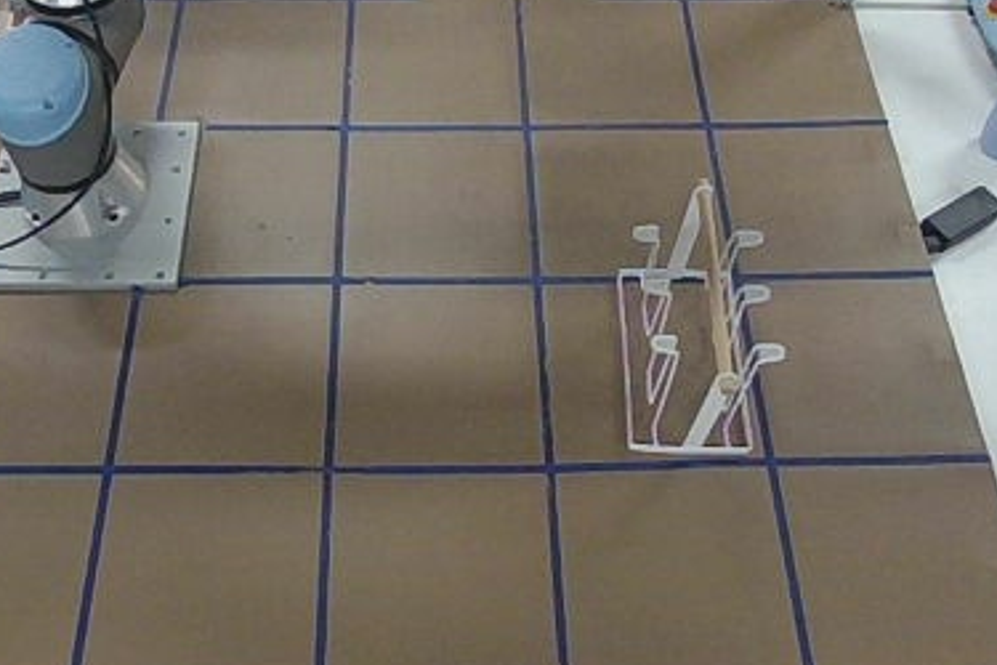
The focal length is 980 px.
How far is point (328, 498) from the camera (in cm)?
104.8
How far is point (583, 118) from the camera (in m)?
1.308
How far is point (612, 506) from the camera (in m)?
1.040
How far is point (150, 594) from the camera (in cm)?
100.1
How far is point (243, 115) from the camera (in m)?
1.312
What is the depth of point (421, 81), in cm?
134.4
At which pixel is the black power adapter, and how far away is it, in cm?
(979, 208), 130.3 cm
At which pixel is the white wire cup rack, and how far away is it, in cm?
(687, 373), 111.7 cm
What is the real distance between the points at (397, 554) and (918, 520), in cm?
54.7
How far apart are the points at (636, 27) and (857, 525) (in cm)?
74.7
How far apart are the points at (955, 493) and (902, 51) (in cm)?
74.1
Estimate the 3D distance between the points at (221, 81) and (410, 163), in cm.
29.6
